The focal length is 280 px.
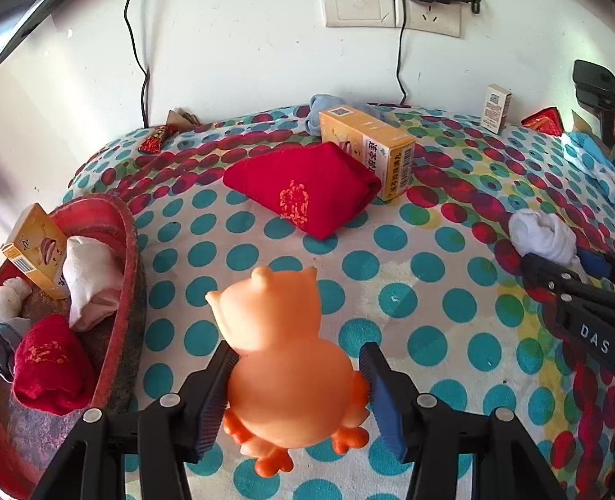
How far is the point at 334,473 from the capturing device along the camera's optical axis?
103 mm

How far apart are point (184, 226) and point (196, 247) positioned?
3.3 centimetres

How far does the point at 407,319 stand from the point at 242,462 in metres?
0.123

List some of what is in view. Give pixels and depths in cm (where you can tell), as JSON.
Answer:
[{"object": "spotted counter", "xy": [429, 271], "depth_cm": 17.1}, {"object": "orange toy", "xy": [289, 366], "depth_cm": 8.6}, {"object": "red basket", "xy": [121, 276]}]

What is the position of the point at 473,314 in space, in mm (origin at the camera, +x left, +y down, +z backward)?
(-104, 38, -147)

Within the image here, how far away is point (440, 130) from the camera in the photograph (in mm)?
286

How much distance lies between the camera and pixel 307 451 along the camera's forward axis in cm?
11.2

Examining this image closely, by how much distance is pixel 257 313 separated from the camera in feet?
0.314

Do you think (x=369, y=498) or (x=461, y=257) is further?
(x=461, y=257)

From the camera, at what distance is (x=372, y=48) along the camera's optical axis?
0.272 metres

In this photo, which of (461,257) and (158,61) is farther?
(158,61)

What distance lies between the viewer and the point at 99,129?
1.162ft

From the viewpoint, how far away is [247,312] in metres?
0.096

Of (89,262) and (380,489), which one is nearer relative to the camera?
(380,489)

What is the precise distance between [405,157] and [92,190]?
382 millimetres

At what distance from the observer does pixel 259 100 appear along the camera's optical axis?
1.126 feet

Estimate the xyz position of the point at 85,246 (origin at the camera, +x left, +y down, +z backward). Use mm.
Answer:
(167, -7, -160)

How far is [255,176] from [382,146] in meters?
0.093
